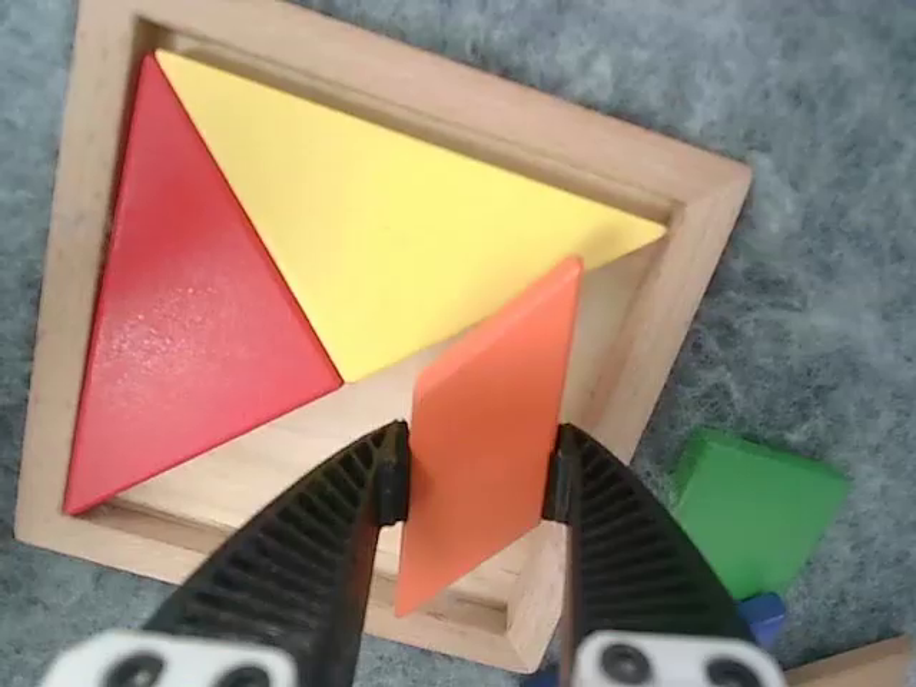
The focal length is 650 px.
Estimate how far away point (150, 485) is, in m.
0.153
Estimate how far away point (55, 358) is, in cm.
13.7
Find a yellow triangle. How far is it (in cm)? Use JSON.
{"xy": [387, 231], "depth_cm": 12.7}
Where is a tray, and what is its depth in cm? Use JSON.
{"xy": [430, 96], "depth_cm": 11.8}
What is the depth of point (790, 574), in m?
0.148
